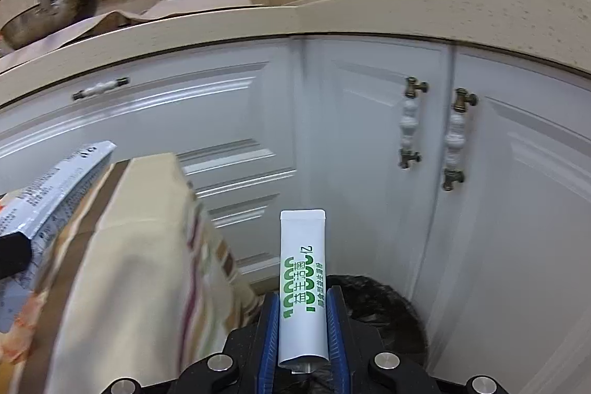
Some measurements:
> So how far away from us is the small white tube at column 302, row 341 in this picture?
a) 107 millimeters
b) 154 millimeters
a) 107 millimeters
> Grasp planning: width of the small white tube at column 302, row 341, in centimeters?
1.8 centimeters
